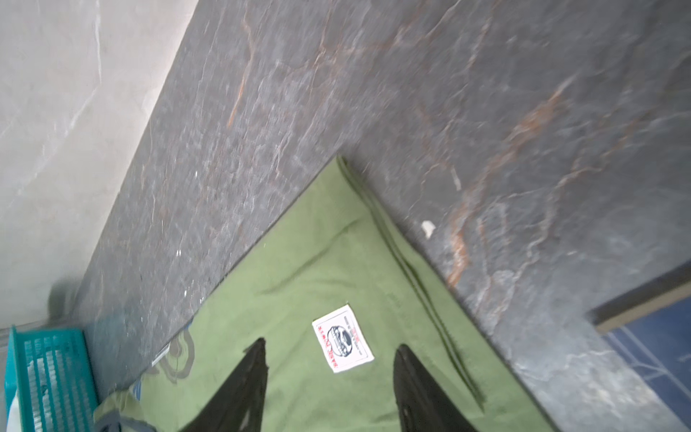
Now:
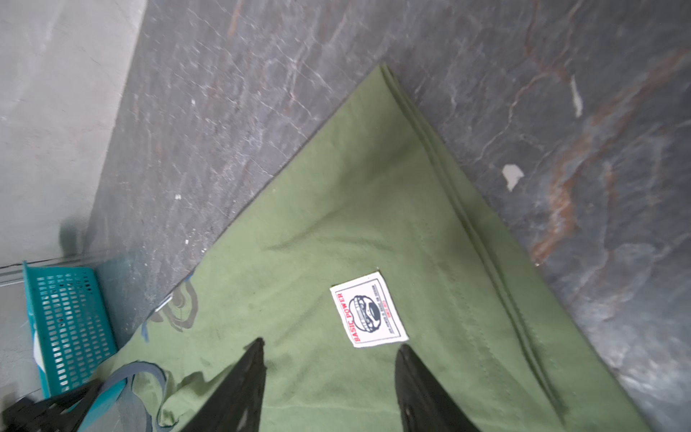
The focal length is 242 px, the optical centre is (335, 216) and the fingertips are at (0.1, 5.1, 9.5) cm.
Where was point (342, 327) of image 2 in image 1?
[323, 355]
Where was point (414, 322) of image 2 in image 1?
[377, 343]
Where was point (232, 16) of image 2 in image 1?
[230, 112]
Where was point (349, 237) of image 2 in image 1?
[323, 279]
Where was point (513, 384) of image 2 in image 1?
[447, 383]
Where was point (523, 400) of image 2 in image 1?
[455, 394]
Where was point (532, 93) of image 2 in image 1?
[432, 175]
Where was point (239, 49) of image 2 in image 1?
[236, 136]
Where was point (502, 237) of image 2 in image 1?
[426, 271]
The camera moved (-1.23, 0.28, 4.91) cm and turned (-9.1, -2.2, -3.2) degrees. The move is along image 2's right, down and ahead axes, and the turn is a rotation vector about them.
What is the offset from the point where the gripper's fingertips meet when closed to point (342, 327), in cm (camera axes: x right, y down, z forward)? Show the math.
Match in image 1: (323, 355)
Lens distortion: small, but non-square pixels can throw off triangulation
Depth ≈ 17.1 cm
Right of the camera ≈ 0.5 cm
Down from the camera ≈ 7.3 cm
Offset = (right, down, depth) − fingertips = (0.5, 7.3, 17.1) − (0.1, 5.1, 9.5) = (0.4, 2.2, 7.6) cm
Would closing now pinch that exact spot? no
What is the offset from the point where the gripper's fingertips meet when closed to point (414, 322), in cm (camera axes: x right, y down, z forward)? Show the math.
Match in image 1: (377, 343)
Lens distortion: small
Without the rotation = (377, 343) rotated by (9.1, 2.2, 3.2) degrees = (378, 300)
Disparity in x = 378 − 414 = -36 px
Pixels from centre = 378 − 335 = 43 px
Depth = (focal length × move right − pixels from centre × move ahead) ÷ disparity = (242 × (-1.23) − 43 × 4.91) ÷ (-36) = (-297.66 − 211.13) ÷ (-36) = -508.79 ÷ (-36) = 14.1 cm
Right of the camera ≈ 4.7 cm
Down from the camera ≈ 5.7 cm
Offset = (right, down, depth) − fingertips = (4.7, 5.7, 14.1) − (0.1, 5.1, 9.5) = (4.6, 0.6, 4.6) cm
Would closing now pinch that exact spot? no
